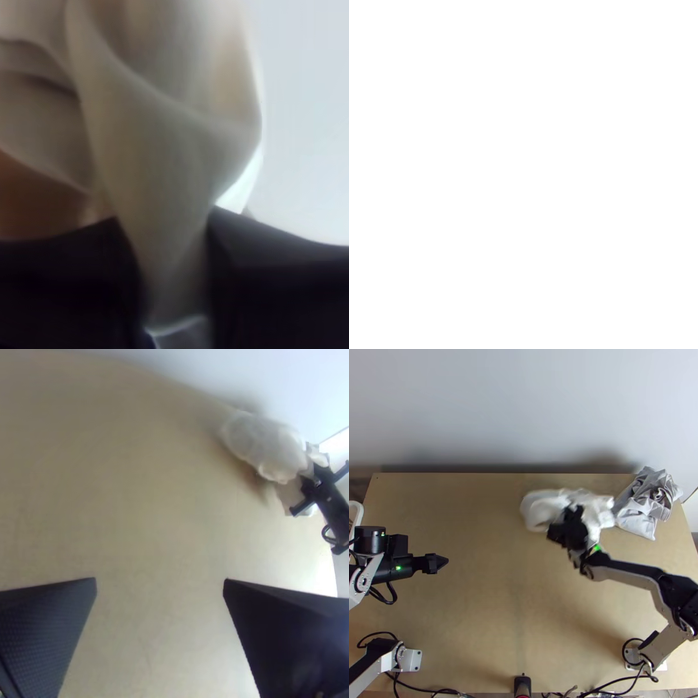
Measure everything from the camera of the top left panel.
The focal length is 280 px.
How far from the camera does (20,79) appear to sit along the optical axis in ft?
0.347

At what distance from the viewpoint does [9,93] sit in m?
0.105

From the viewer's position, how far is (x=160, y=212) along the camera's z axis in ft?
0.268

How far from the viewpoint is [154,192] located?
83 mm
